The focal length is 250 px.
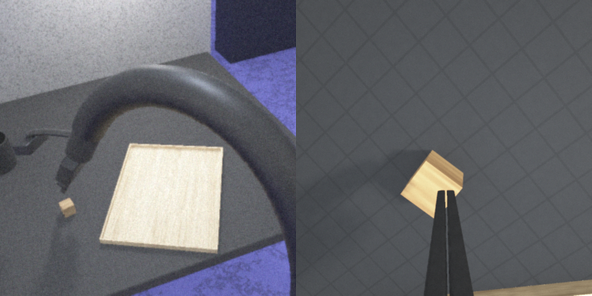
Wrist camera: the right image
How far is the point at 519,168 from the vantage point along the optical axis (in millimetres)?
160

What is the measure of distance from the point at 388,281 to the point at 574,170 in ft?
0.509

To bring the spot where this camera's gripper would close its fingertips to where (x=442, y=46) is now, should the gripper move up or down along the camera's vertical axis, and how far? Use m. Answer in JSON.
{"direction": "up", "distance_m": 0.082}

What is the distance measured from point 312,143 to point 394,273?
4.41 inches

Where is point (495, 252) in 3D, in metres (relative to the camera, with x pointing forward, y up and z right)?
(0.176, -0.074, 0.036)

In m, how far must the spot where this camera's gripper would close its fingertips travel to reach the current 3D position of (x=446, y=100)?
0.064

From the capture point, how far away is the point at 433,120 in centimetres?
15.9

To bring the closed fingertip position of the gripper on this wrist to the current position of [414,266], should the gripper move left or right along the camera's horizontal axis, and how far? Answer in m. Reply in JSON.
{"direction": "left", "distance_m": 0.023}

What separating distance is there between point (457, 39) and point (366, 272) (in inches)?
6.99

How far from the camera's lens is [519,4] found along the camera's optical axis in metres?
0.139

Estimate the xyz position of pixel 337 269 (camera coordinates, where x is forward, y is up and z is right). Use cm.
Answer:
(19.2, -9.3, -8.2)

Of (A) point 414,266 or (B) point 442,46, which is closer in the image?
(B) point 442,46

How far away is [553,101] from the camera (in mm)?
149

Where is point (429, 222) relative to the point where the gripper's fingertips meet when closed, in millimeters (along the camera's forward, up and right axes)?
(59, -30, -11)

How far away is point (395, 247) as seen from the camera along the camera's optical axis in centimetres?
18.3

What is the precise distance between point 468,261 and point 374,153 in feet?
0.334

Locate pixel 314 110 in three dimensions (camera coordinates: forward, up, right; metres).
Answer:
(0.165, 0.025, -0.085)

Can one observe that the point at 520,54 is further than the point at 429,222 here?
No

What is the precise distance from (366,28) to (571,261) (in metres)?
0.203

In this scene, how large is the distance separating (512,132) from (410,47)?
81 mm

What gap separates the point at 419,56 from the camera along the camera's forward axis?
151 millimetres

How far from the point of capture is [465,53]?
14.8 centimetres

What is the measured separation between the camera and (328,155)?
0.171 m

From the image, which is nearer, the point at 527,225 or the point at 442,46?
the point at 442,46

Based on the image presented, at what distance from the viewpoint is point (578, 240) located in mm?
168
